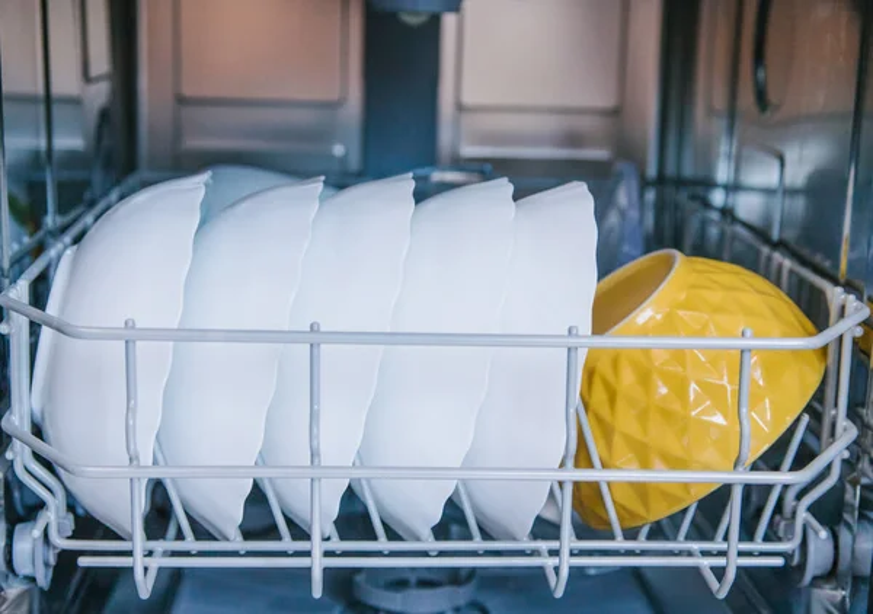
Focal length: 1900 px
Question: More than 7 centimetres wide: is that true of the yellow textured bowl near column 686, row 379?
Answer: Yes

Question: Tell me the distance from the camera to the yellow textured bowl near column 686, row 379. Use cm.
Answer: 91.8 centimetres

